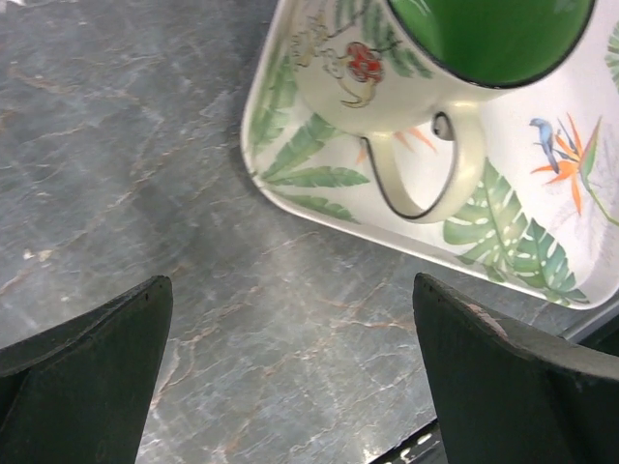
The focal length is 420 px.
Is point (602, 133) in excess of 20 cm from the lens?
Yes
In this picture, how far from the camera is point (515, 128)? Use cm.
That's 29.6 cm.
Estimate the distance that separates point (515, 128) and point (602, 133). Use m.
Straight line: 0.084 m.
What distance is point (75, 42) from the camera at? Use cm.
21.1 cm, roughly.
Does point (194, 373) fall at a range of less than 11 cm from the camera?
No
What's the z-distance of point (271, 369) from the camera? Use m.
The depth is 0.252 m.
